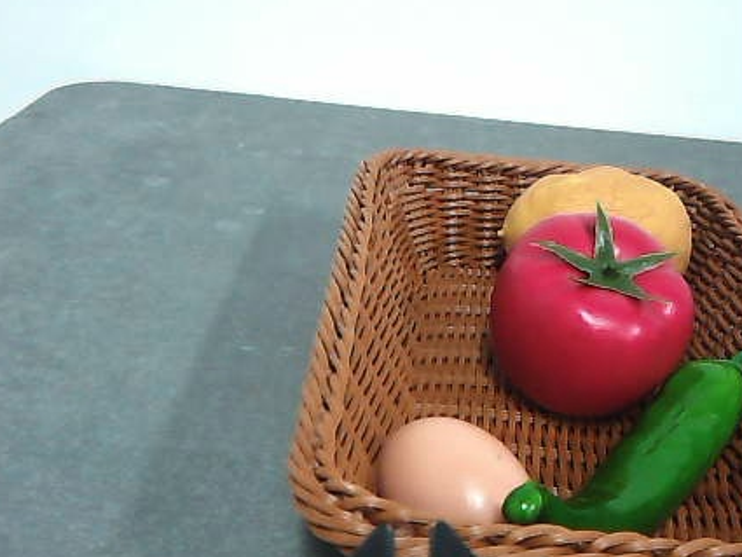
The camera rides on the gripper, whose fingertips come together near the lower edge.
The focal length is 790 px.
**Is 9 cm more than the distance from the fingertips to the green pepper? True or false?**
false

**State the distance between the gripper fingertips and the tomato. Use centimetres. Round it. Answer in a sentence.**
It measures 19 cm.

